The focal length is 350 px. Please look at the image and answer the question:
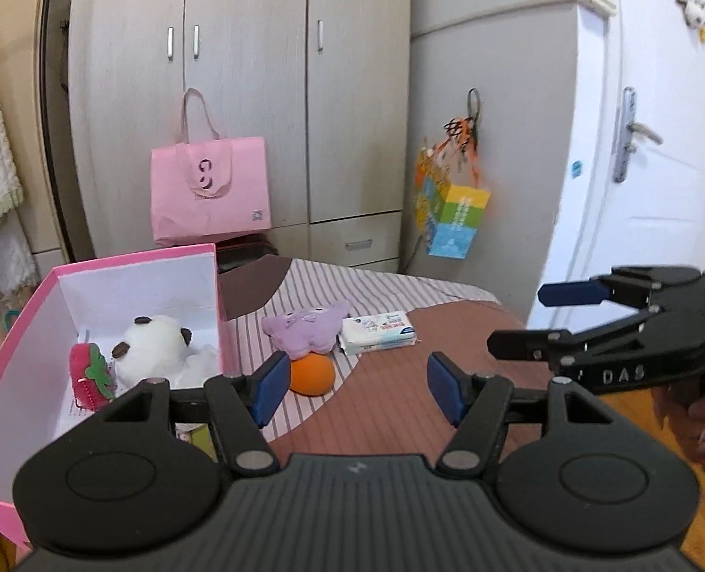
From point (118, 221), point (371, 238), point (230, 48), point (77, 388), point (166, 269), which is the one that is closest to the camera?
point (77, 388)

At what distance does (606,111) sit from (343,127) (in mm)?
751

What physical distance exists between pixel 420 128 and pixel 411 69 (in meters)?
0.227

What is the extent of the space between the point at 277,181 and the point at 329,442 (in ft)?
2.896

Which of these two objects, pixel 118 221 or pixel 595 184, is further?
pixel 118 221

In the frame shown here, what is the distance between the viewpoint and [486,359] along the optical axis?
37.2cm

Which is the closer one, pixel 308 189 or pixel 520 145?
pixel 520 145

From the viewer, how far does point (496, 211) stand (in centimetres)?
78.8

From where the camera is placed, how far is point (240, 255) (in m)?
0.874

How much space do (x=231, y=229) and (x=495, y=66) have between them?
77.5 centimetres

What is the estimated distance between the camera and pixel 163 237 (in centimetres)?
79.6

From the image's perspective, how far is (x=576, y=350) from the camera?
0.480 ft

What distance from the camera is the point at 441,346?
1.284 ft

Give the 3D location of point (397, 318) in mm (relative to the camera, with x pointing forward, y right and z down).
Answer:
(398, 52, 37)

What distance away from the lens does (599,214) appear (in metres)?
0.630

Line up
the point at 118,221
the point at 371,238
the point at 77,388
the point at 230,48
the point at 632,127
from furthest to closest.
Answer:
the point at 371,238, the point at 118,221, the point at 230,48, the point at 632,127, the point at 77,388

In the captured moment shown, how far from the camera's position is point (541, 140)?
603mm

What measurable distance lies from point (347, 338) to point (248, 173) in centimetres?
64.8

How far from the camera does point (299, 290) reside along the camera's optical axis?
0.507 meters

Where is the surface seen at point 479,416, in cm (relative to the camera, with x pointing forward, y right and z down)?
(7.7, 3.1, 3.2)

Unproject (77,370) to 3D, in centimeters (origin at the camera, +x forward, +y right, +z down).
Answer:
(24.9, -25.8, 8.1)

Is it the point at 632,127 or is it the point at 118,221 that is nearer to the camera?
the point at 632,127

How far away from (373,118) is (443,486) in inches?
44.40
